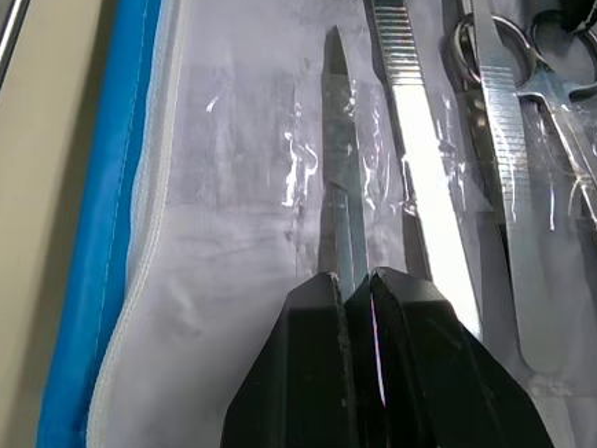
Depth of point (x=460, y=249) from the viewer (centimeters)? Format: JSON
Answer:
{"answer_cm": 11.8}
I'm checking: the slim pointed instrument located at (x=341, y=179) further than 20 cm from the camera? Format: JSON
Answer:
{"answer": false}
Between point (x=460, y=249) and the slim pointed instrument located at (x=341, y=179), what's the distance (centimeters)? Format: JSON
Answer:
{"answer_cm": 3.0}
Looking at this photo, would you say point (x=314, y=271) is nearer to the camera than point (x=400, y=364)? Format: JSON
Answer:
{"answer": false}
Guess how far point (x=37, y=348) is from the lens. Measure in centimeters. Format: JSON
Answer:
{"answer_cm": 10.9}
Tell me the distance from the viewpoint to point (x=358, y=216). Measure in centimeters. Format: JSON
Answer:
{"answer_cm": 11.7}
